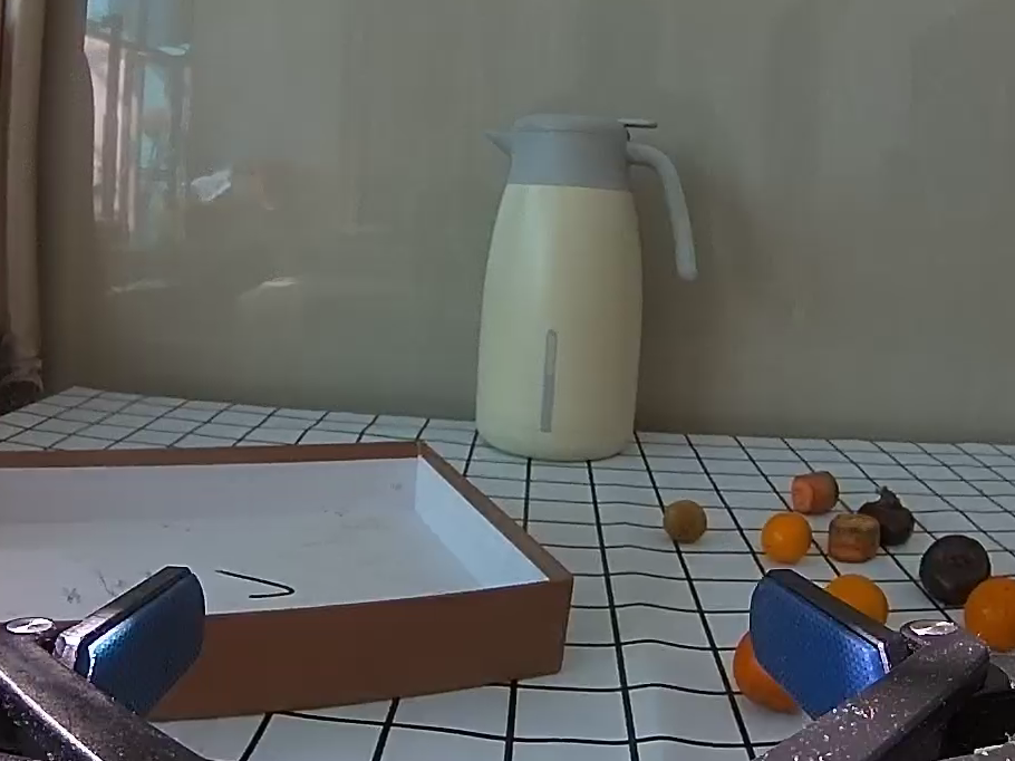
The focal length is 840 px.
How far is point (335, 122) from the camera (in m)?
0.77
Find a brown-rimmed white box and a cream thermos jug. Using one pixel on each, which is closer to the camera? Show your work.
Brown-rimmed white box: at (359, 572), depth ≈ 43.8 cm
Cream thermos jug: at (564, 261), depth ≈ 63.7 cm
Depths: 43.8 < 63.7
Closer: brown-rimmed white box
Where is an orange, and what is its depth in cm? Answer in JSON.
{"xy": [997, 614], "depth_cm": 34.4}
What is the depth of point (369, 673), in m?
0.32
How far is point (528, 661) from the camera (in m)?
0.34
